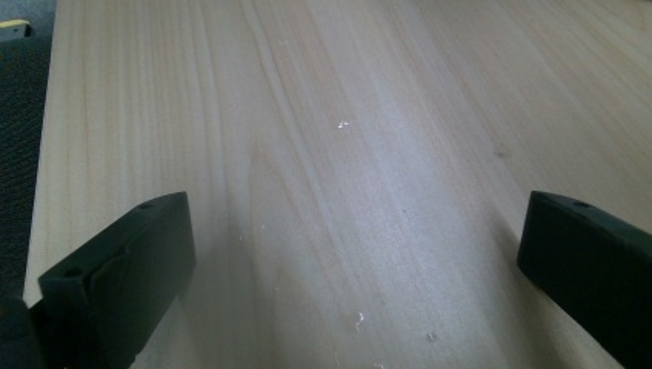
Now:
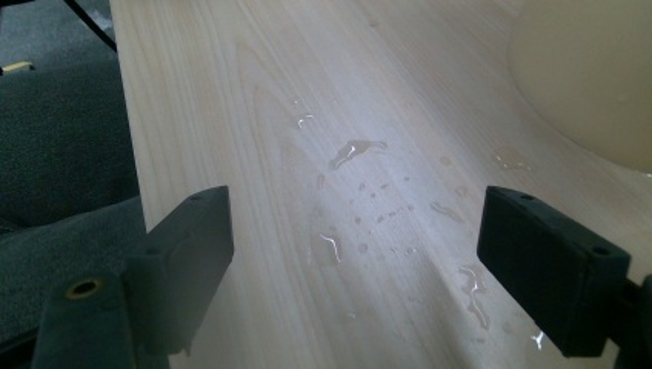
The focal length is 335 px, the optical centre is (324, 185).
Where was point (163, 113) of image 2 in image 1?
hidden
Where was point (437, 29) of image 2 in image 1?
[620, 183]
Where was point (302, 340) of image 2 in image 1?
out of view
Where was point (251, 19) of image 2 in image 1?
[283, 99]
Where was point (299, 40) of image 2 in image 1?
[365, 163]
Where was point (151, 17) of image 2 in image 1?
[115, 67]
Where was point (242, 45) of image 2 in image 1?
[261, 155]
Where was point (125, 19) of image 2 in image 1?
[71, 63]
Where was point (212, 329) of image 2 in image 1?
out of view
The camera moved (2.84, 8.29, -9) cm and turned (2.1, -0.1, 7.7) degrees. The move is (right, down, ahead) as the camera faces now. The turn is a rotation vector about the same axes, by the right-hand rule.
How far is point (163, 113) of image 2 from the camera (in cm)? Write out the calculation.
Match in image 1: hidden, so can't triangulate
Estimated depth: about 18.2 cm
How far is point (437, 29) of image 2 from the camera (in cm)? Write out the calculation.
Match in image 1: (620, 183)
Lens distortion: small
Corrected for the turn = (620, 183) rotated by (-2.1, 0.1, -7.7) degrees = (618, 156)
Shift in x = 618 - 437 = 181 px
Pixels from centre = 618 - 324 = 294 px
Depth = (focal length * move right - pixels from centre * move ahead) / shift = (335 * 2.84 - 294 * (-9)) / 181 = (951.4 - (-2646)) / 181 = 3597.4 / 181 = 19.9 cm
